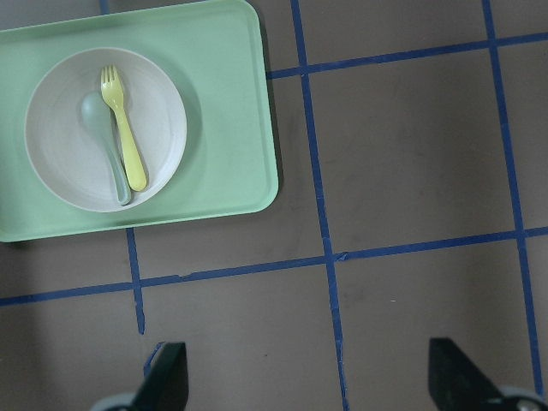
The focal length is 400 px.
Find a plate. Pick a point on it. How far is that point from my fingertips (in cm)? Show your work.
Where the fingertips would meet: pixel (305, 350), depth ~ 16.0 cm
Plate: pixel (69, 162), depth ~ 50.7 cm
Forward = object depth - fingertip depth = 50.7 - 16.0 = 34.7 cm
Right of the fingertips ~ -27.5 cm
Down from the fingertips ~ -11.5 cm
Total distance = sqrt(forward**2 + right**2 + down**2) = sqrt(34.7**2 + (-27.5)**2 + (-11.5)**2) = 45.7 cm
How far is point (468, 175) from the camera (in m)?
0.493
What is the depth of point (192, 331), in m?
0.501
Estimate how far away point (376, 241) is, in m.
0.496
